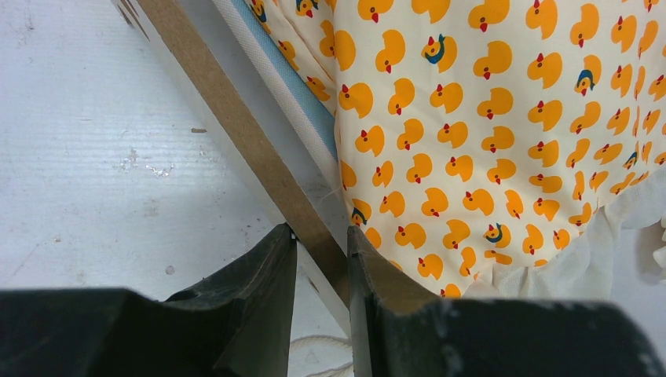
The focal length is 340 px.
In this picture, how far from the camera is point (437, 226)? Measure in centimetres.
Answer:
approximately 17.7cm
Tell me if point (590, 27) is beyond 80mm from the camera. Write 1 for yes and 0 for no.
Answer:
1
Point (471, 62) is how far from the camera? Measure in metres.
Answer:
approximately 0.146m
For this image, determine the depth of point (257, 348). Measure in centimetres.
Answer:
approximately 7.5cm
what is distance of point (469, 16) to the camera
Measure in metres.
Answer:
approximately 0.137m
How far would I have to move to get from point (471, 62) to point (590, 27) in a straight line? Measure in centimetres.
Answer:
approximately 5.1cm
